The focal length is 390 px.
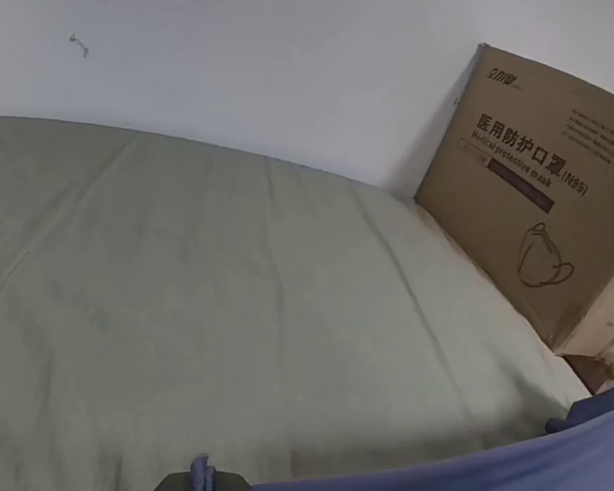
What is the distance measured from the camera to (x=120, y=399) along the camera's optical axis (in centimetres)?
23.7

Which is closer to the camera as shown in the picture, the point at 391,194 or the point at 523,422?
the point at 523,422

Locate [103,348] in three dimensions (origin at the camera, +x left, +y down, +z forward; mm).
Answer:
(157, 79, 268)

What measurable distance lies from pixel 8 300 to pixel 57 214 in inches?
6.47

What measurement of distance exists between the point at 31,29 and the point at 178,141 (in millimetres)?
397

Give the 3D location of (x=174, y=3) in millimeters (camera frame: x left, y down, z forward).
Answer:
(230, -498, 672)

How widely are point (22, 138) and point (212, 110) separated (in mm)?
407

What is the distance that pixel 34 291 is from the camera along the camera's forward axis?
0.28 metres

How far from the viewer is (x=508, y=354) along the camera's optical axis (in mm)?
566

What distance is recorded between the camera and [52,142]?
1.880 feet

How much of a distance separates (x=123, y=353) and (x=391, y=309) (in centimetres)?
34.9

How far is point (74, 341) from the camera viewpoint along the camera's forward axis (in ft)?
0.85

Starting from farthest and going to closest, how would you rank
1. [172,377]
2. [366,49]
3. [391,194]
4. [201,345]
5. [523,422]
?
[391,194] → [366,49] → [523,422] → [201,345] → [172,377]

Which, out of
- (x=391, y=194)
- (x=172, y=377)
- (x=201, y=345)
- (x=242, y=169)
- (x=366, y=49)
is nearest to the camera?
(x=172, y=377)

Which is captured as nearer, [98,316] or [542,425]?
[98,316]

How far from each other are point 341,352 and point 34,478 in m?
0.30

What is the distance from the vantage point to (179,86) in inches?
30.27

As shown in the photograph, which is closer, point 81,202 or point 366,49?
point 81,202

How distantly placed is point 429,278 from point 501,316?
0.17 meters

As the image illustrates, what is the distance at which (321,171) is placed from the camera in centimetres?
97.1

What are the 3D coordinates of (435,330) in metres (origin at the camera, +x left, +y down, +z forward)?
(-0.179, 0.109, 0.518)

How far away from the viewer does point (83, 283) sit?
0.32 metres

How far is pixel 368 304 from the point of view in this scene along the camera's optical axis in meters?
0.49
